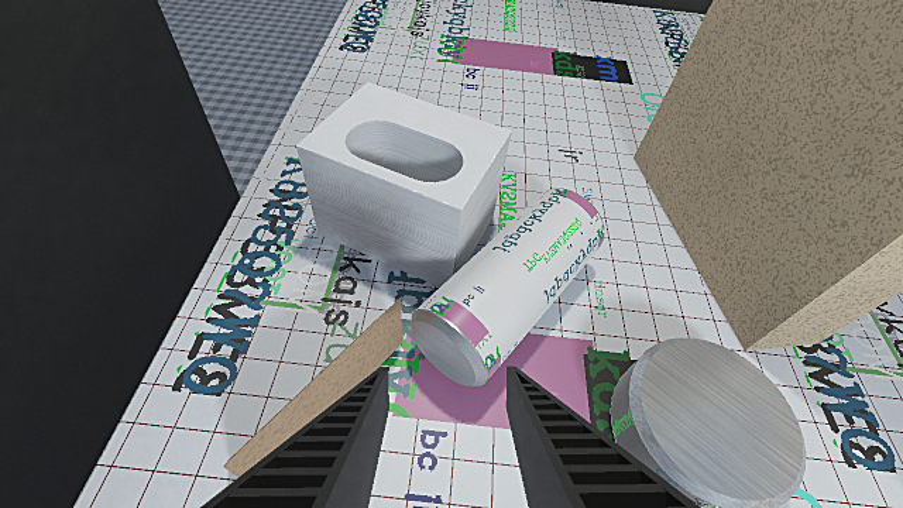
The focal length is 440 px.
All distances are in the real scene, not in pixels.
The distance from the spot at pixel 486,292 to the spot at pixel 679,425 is 11 centimeters.
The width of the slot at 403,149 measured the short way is 4 centimeters.
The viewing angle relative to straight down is 38 deg.
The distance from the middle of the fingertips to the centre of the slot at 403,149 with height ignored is 15 centimeters.
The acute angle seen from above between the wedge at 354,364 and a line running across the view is 52 deg.
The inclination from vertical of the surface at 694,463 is 90 deg.
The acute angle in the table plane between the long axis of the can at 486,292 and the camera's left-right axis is 50 deg.
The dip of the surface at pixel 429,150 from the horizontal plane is 90 deg.
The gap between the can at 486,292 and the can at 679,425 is 5 centimeters.
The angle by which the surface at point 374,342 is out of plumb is 0 deg.
